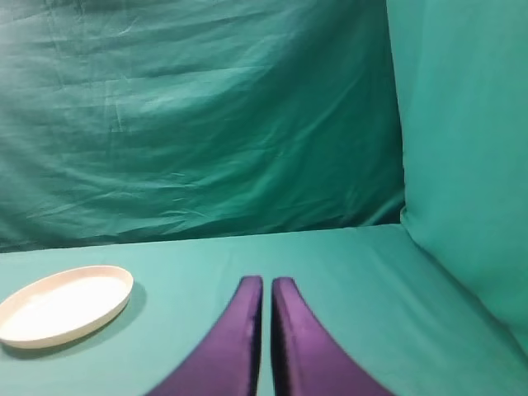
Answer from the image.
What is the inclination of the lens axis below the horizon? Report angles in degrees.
20

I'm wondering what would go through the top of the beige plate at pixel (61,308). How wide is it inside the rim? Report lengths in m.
0.18

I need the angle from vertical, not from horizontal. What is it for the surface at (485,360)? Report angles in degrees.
90

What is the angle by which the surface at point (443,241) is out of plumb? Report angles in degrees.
0

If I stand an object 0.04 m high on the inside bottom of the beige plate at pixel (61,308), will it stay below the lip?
no

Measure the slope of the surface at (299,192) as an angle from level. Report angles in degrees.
87

